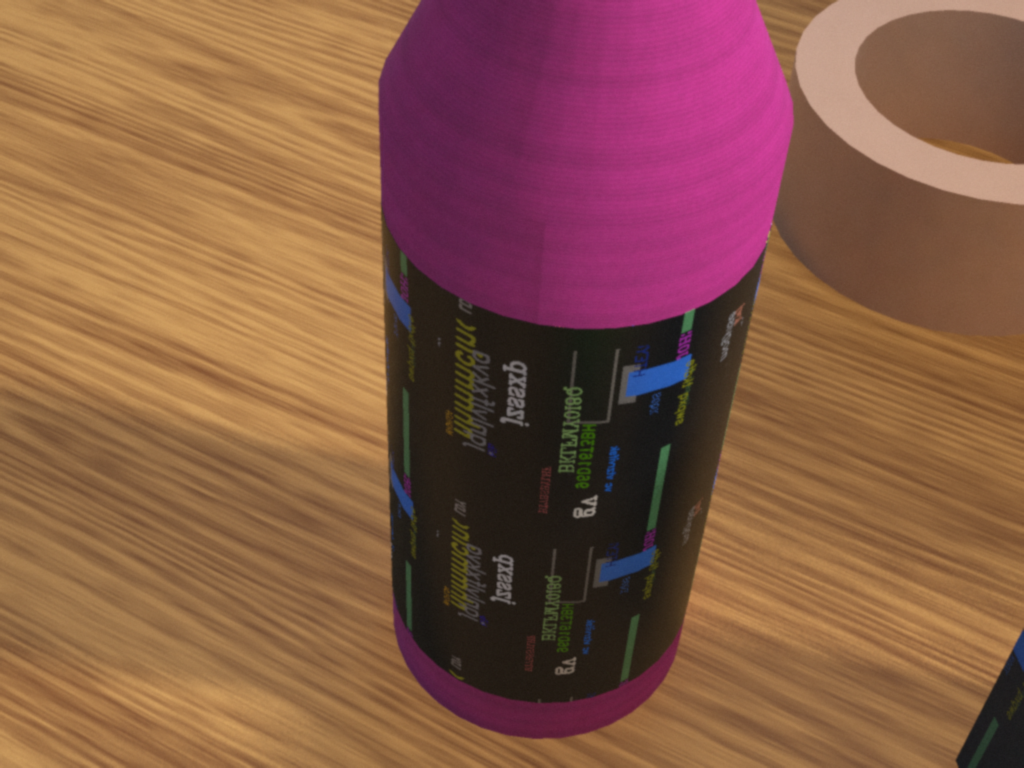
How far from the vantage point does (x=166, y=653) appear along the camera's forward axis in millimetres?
334

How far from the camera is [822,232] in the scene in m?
0.422

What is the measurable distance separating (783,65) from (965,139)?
0.224 ft

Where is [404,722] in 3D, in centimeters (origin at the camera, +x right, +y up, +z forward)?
(-2.4, -7.5, 32.4)

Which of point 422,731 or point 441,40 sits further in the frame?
point 422,731

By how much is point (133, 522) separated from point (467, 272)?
163 millimetres

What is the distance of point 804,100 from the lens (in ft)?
1.358

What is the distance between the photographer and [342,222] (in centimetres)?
44.1

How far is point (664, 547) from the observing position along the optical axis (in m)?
0.285

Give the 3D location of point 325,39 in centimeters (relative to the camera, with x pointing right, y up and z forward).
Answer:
(-6.4, 11.9, 50.7)

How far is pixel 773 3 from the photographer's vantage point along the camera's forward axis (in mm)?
535

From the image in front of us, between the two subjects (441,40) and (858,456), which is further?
(858,456)

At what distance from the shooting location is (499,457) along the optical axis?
258 mm

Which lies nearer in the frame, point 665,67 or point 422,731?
point 665,67

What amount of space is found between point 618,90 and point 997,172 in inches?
8.49

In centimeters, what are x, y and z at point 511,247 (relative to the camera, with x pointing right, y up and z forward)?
(0.0, 2.1, 22.3)

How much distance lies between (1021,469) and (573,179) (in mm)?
216

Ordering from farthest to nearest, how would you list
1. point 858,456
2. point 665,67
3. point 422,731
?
point 858,456 > point 422,731 > point 665,67

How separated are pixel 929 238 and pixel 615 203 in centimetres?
20.7

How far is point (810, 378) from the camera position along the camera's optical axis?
0.403m

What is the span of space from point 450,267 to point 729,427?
6.83 inches

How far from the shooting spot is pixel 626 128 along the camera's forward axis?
212 mm

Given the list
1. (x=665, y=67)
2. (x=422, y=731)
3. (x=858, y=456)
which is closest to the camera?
(x=665, y=67)
